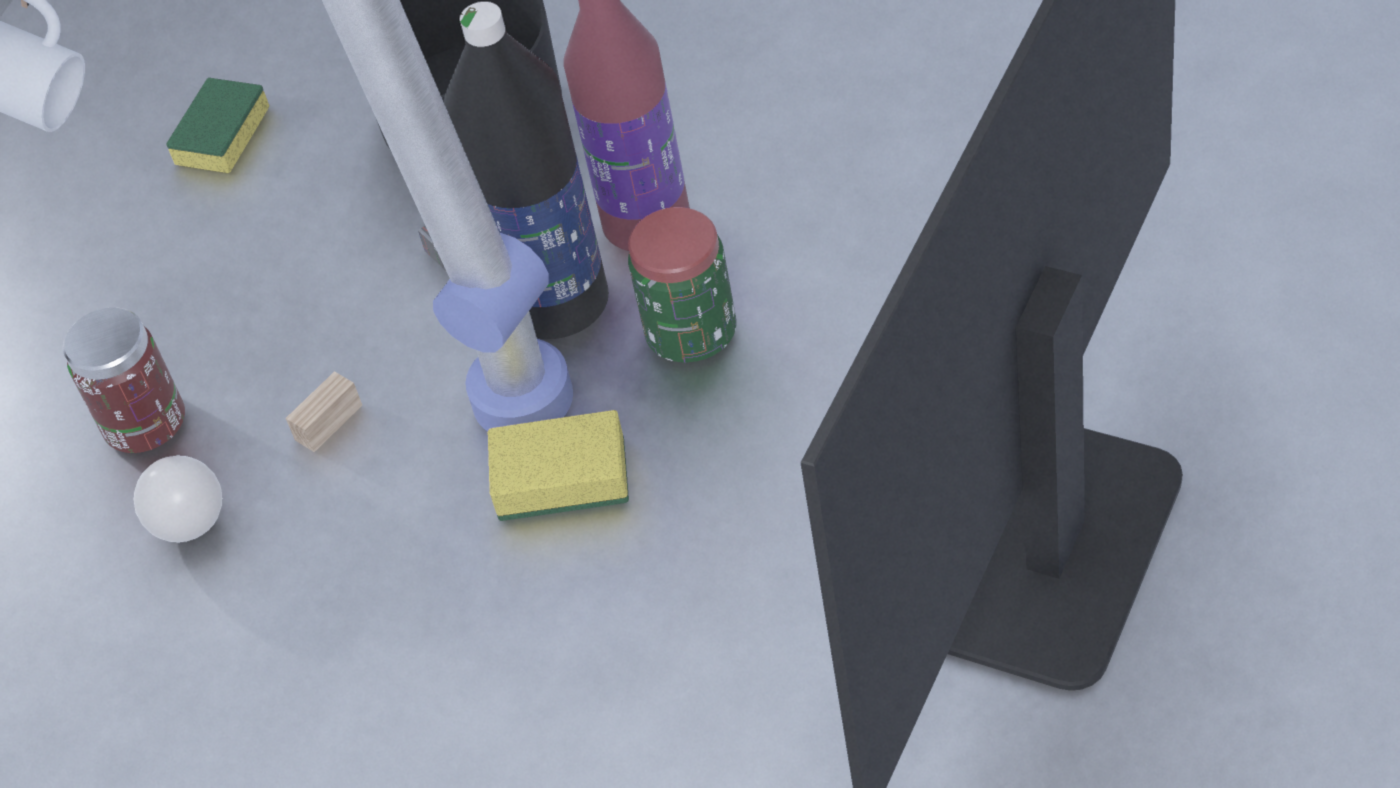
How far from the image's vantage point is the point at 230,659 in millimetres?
1781

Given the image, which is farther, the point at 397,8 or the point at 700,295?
the point at 700,295

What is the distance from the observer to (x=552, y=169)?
5.927 ft

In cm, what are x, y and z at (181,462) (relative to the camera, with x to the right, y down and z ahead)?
(-39.6, 5.2, 182.6)

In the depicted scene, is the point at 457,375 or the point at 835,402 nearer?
the point at 835,402

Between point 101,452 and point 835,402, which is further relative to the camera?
point 101,452

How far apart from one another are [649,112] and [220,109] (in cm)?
46.2

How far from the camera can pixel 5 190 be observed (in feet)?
7.01

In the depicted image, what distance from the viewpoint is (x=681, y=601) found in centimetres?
176.1

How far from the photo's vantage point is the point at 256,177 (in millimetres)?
2105

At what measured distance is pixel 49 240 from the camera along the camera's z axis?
208.9 cm

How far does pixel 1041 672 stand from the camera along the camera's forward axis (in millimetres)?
1671

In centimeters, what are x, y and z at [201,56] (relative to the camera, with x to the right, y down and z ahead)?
(-46.3, -31.3, 221.8)

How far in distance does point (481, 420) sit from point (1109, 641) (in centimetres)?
52.3

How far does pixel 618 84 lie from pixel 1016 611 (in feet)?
1.67

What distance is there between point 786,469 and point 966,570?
283 millimetres

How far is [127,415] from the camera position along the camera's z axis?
6.161 ft
